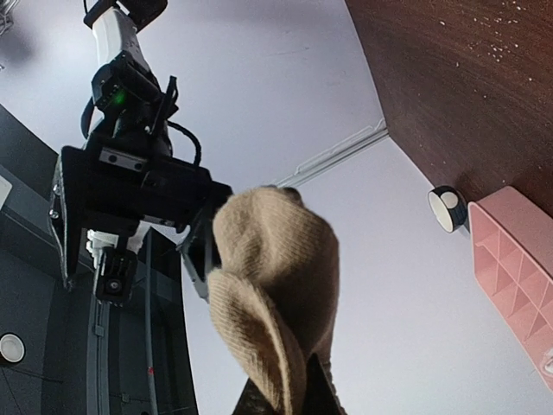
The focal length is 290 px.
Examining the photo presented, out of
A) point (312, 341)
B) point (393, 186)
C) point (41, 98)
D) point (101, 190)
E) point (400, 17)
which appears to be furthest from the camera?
point (393, 186)

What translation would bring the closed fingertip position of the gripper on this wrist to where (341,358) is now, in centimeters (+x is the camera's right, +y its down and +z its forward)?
(14.6, 30.9, 58.1)

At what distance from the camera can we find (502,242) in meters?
0.378

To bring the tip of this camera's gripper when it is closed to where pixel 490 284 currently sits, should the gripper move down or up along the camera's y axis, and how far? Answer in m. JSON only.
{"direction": "down", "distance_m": 0.092}

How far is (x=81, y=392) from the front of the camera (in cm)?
205.2

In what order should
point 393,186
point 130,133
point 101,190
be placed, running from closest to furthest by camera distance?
point 101,190
point 130,133
point 393,186

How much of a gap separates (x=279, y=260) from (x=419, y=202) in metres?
0.836

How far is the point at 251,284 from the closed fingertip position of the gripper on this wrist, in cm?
4.2

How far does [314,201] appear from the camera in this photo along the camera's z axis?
99.3 cm

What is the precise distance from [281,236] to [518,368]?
0.739m

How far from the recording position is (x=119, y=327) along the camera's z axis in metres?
2.938

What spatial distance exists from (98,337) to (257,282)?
3.445 metres

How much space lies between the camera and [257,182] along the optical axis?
106.8 cm

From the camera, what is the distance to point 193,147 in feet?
2.846

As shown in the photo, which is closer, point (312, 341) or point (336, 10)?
point (312, 341)

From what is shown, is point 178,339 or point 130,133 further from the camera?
point 178,339

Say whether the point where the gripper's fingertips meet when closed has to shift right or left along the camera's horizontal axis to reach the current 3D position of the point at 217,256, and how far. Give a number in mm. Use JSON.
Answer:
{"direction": "left", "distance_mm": 44}

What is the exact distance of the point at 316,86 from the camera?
82.4 cm

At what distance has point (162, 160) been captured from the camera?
0.185 metres

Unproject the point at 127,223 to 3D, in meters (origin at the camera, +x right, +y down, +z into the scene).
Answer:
(-0.115, 0.005, 0.193)

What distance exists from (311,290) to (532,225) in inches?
16.13

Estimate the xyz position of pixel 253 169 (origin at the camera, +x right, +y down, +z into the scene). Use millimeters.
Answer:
(-108, -165, 1019)

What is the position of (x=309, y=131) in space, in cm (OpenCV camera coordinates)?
(8.7, -28.5, 95.4)

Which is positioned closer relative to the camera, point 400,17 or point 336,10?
point 400,17

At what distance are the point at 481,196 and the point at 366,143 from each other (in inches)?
22.91

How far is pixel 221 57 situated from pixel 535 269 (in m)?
0.833

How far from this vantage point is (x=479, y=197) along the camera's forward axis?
0.502 m
